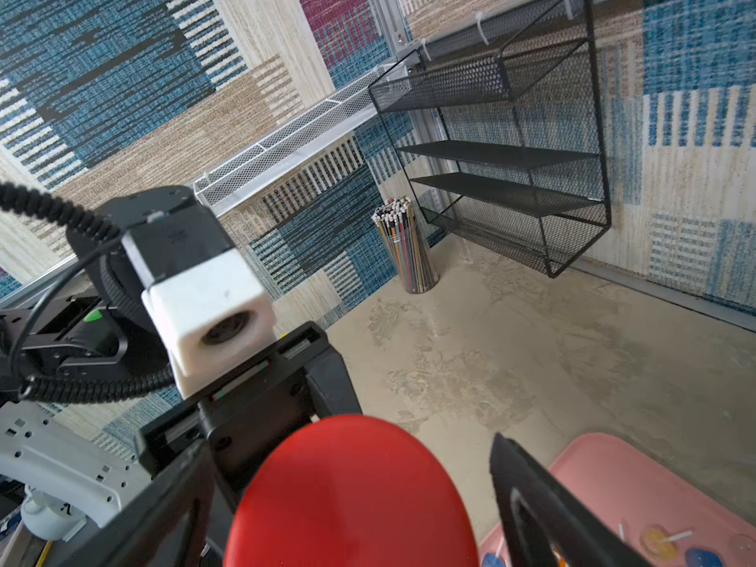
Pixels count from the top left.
[request] Work out how far left or right the lid at (x=347, y=496) is from the claw. Answer in centimeters.
[reply] left by 0.2 centimeters
